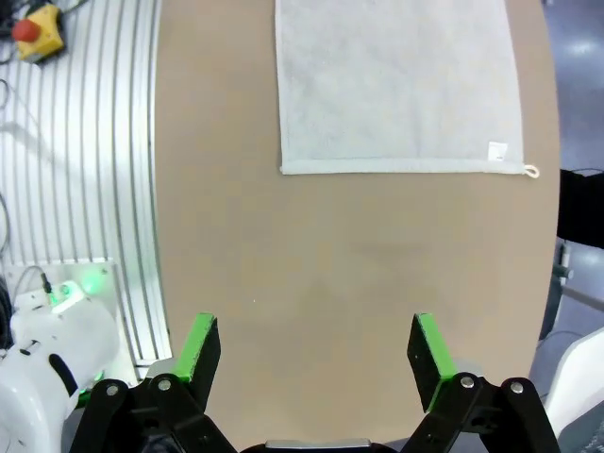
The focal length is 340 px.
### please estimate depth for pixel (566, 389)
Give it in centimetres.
56.9 centimetres

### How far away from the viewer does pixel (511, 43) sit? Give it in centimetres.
39.3 centimetres

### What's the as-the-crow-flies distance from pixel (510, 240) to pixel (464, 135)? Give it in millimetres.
175 millimetres

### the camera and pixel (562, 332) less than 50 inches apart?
No

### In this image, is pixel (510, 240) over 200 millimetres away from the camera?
Yes

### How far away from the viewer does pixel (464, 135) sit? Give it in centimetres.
40.4 centimetres

